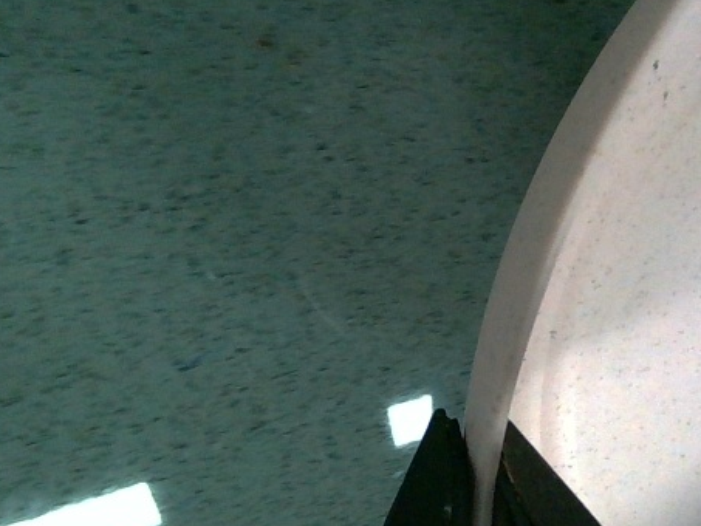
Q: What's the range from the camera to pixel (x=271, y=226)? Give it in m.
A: 0.238 m
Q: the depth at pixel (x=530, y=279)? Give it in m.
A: 0.077 m
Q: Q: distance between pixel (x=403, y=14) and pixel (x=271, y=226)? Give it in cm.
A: 9.4 cm
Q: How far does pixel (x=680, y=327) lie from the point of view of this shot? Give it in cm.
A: 11.7 cm
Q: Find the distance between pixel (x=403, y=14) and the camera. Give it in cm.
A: 23.8 cm
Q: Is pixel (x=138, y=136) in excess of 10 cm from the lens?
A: Yes
